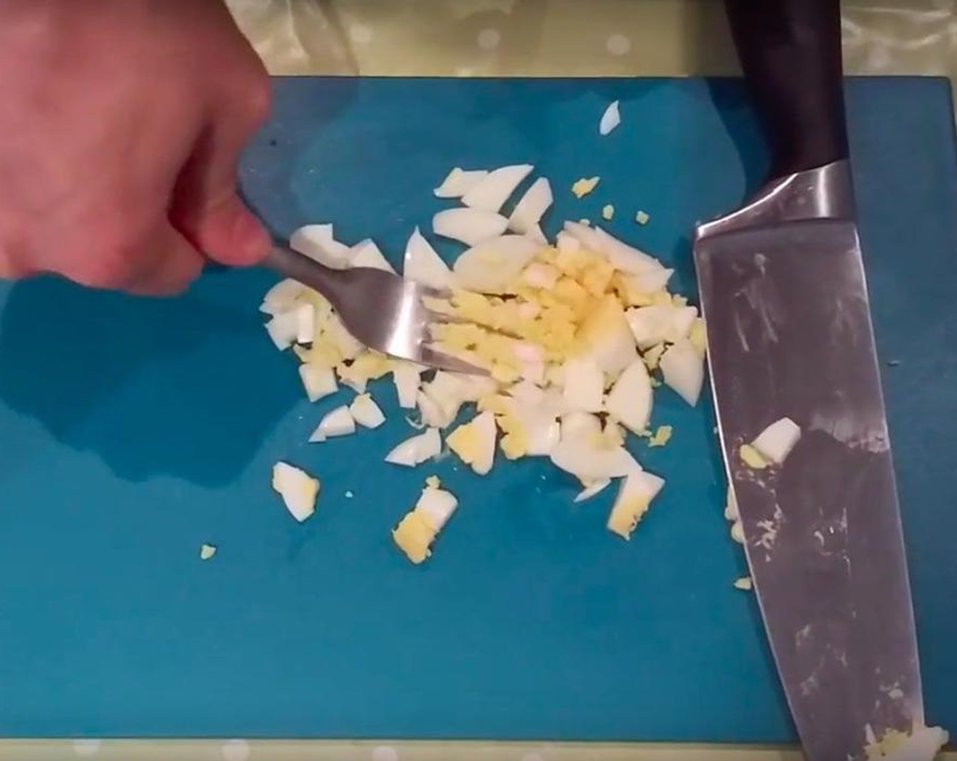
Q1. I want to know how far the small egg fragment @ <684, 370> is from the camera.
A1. The depth is 0.542m.

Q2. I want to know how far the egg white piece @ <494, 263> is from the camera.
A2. The depth is 0.553m.

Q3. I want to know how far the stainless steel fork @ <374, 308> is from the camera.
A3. The depth is 0.548m.

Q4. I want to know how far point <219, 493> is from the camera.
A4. The depth is 0.545m.

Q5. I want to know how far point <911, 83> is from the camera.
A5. The depth is 0.577m.

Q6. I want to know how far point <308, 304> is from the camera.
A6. The depth is 0.556m.

